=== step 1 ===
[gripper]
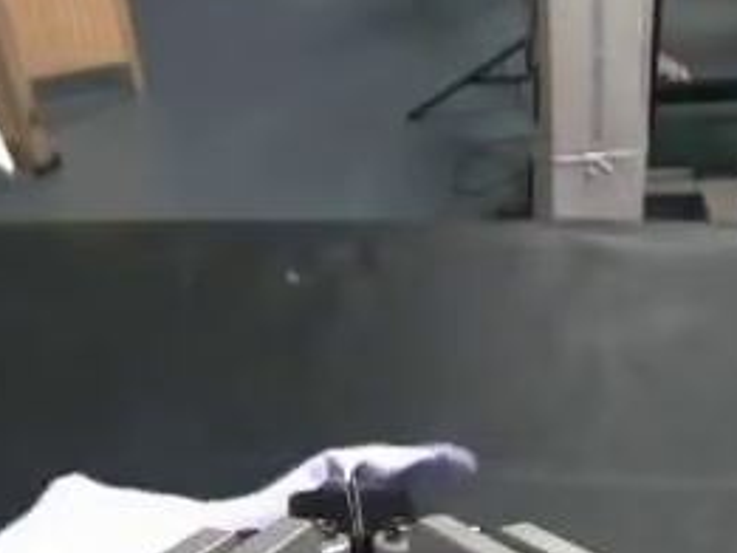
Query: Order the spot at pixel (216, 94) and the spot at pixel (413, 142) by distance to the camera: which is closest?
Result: the spot at pixel (413, 142)
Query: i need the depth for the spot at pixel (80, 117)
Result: 2.56 m
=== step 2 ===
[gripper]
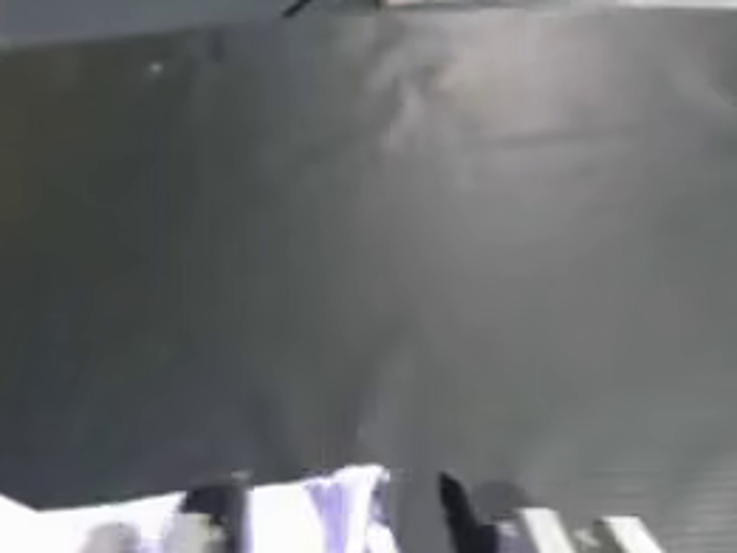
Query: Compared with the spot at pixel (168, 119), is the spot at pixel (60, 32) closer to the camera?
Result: no
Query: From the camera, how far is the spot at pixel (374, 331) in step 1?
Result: 0.38 m
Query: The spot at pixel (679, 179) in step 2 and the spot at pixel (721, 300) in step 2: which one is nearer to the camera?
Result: the spot at pixel (721, 300) in step 2
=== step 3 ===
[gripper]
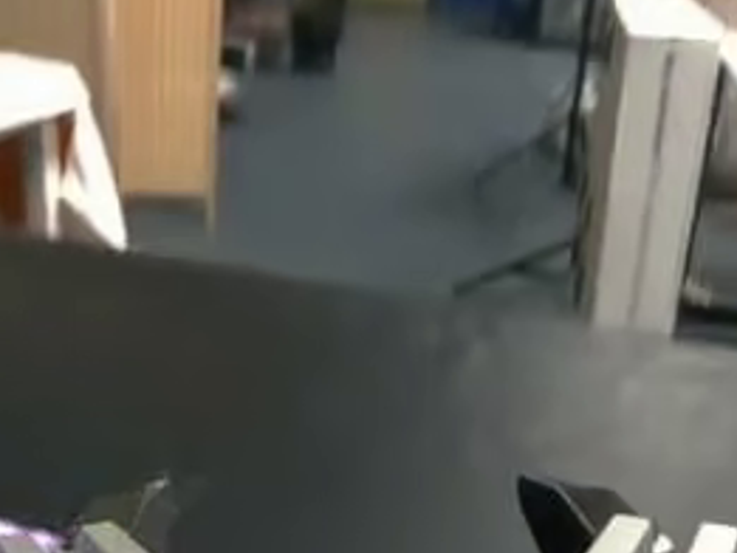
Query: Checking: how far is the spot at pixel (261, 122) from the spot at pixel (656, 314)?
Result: 1.97 m
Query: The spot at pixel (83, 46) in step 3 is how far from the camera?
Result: 2.31 m
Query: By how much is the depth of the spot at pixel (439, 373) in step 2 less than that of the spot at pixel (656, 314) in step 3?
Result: 1.06 m
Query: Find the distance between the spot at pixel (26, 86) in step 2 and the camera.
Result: 0.49 m
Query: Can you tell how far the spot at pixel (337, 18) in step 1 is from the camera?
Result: 2.97 m
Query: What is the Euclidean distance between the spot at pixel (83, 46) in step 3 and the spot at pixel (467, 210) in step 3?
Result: 1.09 m
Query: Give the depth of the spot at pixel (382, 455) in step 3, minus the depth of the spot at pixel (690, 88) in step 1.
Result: -1.75 m
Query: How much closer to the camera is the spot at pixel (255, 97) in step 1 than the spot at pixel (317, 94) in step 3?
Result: 0.82 m
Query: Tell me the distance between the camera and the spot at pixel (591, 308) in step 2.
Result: 0.32 m
